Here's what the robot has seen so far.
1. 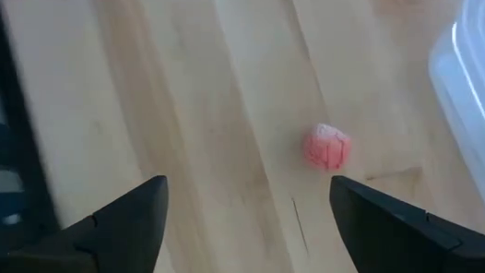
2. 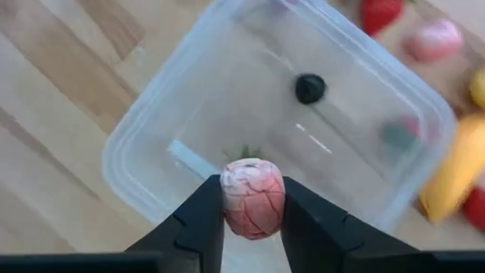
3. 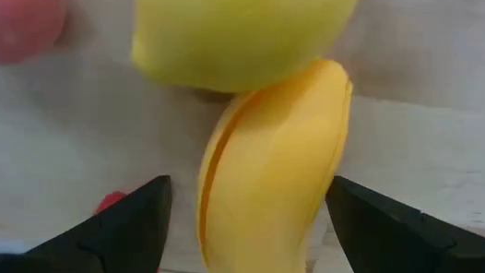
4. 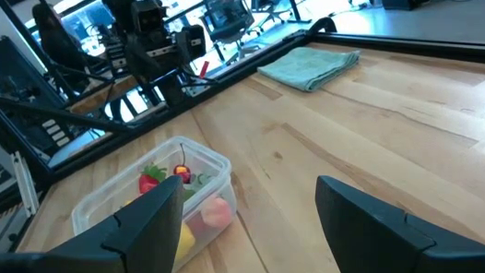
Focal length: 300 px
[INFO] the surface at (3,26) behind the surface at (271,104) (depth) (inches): 108.5
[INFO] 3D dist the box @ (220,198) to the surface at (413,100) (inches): 10.9
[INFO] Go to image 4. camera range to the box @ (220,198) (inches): 11.8
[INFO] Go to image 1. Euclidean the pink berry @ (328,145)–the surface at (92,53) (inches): 6.2
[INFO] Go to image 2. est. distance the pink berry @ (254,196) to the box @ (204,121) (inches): 6.5
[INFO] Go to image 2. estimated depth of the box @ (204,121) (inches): 9.8
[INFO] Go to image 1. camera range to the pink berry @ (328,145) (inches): 6.3
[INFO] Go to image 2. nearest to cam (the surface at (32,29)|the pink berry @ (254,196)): pink berry @ (254,196)
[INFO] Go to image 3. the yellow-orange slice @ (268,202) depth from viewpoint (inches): 3.1
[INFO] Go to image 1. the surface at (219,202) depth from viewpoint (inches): 7.3
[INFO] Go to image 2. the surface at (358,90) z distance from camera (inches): 10.0
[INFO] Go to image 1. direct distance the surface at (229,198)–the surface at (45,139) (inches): 5.0
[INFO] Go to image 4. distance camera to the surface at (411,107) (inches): 14.8
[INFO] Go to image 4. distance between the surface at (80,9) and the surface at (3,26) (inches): 42.8
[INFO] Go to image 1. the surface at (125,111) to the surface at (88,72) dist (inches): 1.5
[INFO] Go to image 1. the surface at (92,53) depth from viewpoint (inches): 7.5
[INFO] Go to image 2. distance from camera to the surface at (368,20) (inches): 9.6
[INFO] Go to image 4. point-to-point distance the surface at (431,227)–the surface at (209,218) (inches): 10.0
